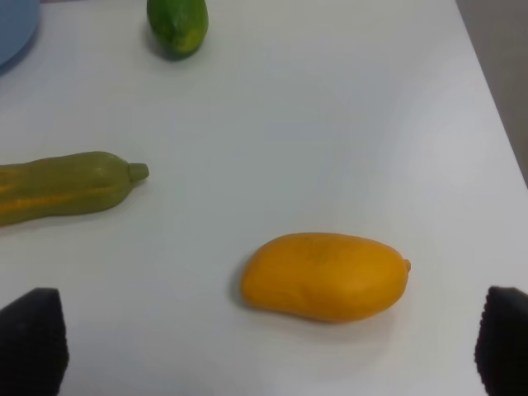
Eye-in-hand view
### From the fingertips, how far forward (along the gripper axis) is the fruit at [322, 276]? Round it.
0.19 m

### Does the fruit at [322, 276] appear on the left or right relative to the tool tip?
right

